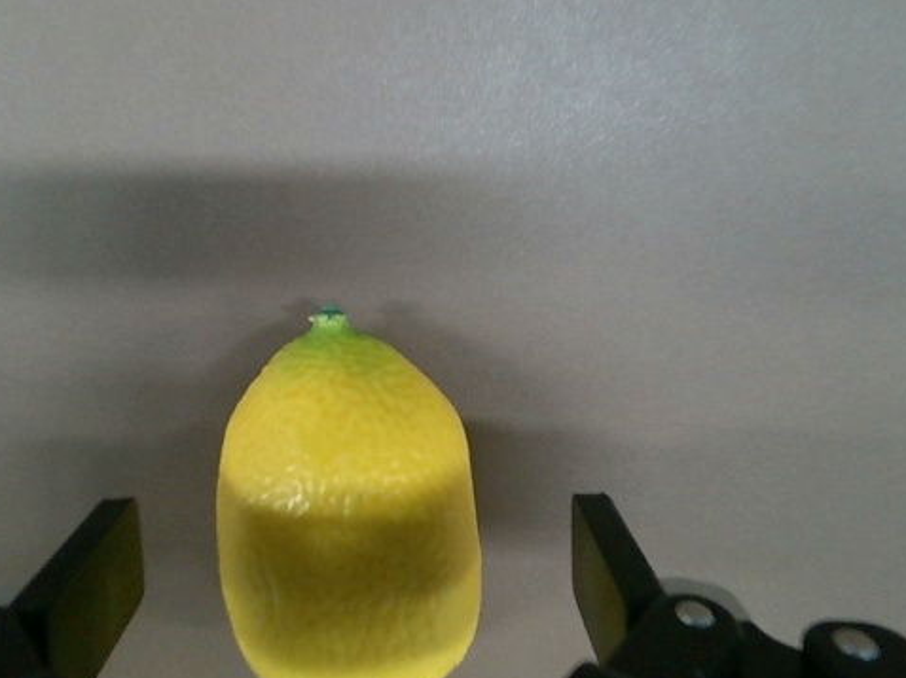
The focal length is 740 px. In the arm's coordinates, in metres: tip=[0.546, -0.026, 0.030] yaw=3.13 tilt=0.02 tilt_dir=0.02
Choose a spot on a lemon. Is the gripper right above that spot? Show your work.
Lemon: at (349, 548)
Spot straight below the gripper: (358, 506)
Error right in the picture ~ 0.000 m
Error up in the picture ~ 0.002 m
Picture right, in the arm's axes = (cos(yaw), sin(yaw)) = (cos(3.13), sin(3.13)) = (-1.000, 0.012)
Picture up, in the arm's axes = (-sin(yaw), cos(yaw)) = (-0.012, -1.000)
Move = error right * picture right + error up * picture up = 0.000 * (-1.000, 0.012) + 0.002 * (-0.012, -1.000) = (0.000, -0.002) m
Goal = tip + move = (0.546, -0.026) + (0.000, -0.002) = (0.546, -0.028) m
Length of the move = sqrt(0.000**2 + (-0.002)**2) = 0.002 m
Lined up (within 0.02 m)? 0.002 < 0.02, so yes
